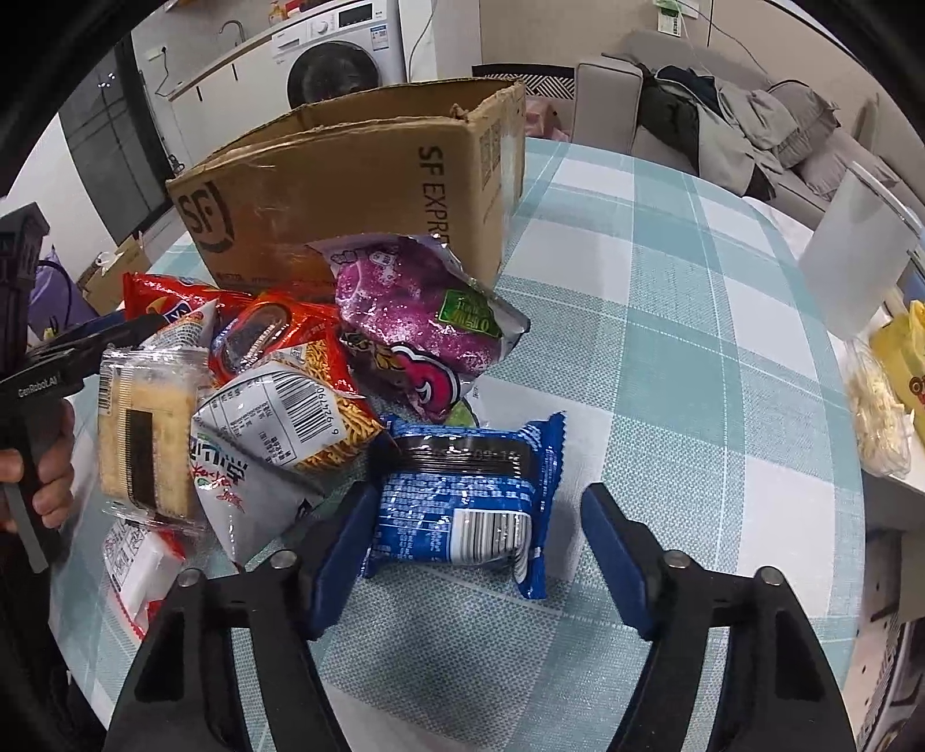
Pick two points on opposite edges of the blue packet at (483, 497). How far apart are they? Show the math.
Actual size: about 6.1 cm
Opposite edges: (382, 485), (551, 506)
Apparent size = sqrt((551 - 382)^2 + (506 - 485)^2) = 170 px
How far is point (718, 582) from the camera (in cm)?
6.4
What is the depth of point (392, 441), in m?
0.125
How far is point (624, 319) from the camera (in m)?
0.201
